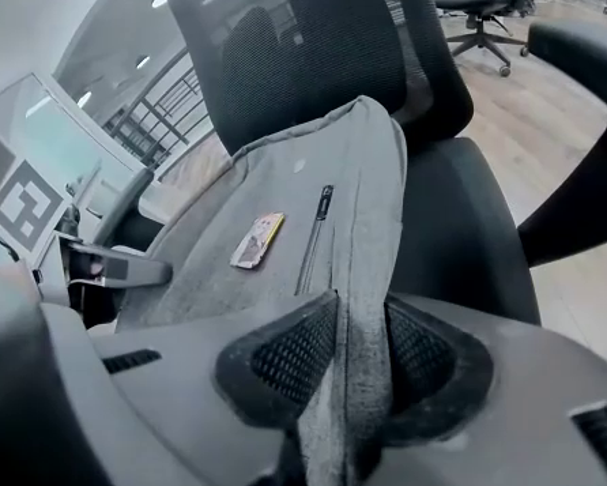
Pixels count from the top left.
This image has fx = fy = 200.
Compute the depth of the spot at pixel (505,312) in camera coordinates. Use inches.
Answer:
Estimated at 5.0in.
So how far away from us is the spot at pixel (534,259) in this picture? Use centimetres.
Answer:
Estimated at 13.7cm.
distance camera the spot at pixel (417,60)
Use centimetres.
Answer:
Approximately 17.2cm.
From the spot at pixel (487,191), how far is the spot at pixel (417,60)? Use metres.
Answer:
I'd say 0.198m.
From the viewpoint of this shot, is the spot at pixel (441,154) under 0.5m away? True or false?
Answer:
true
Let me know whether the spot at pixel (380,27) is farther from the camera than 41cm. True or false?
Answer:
false
